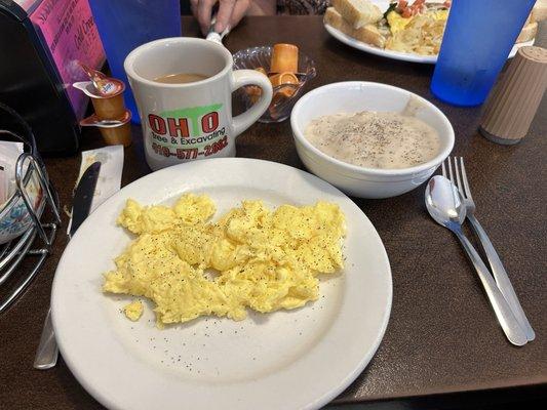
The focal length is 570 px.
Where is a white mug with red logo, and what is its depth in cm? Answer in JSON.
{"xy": [190, 103], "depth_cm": 42.9}
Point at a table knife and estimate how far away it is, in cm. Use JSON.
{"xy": [77, 219], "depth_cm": 44.1}
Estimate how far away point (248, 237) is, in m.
0.405
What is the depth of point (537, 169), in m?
0.511
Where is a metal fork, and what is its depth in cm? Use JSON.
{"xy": [487, 243], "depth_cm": 43.8}
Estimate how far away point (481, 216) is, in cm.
46.5
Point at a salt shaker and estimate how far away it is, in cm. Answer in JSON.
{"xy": [516, 97], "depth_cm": 50.5}
